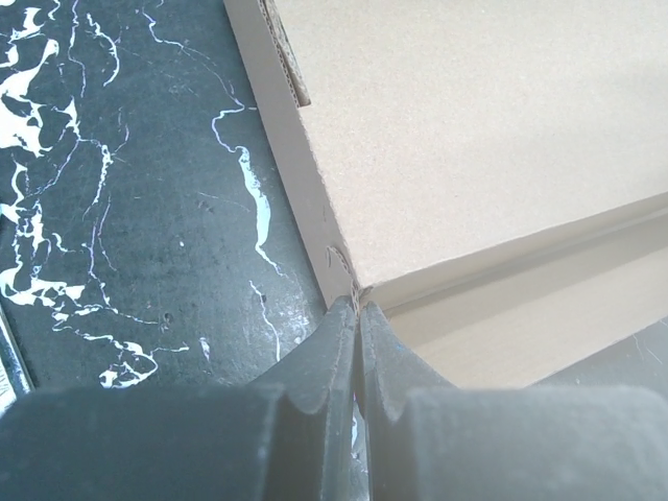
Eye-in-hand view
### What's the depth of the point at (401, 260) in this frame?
5.2 in

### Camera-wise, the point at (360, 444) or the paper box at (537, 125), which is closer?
The paper box at (537, 125)

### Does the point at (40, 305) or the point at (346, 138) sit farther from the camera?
The point at (40, 305)

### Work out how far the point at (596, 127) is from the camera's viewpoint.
6.3 in

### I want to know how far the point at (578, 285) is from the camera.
6.8 in

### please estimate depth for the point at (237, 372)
7.2 in

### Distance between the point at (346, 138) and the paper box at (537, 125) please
2.8 in

